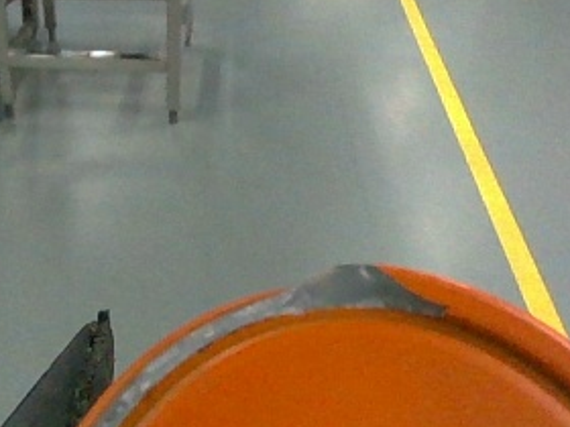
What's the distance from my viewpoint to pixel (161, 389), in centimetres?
about 8.0 cm
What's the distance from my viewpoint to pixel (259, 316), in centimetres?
about 8.1 cm
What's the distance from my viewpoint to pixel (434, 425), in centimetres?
about 8.3 cm
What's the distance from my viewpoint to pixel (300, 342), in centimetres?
about 8.1 cm
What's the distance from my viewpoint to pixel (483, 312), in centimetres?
about 8.2 cm
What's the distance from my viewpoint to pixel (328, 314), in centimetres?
about 8.1 cm
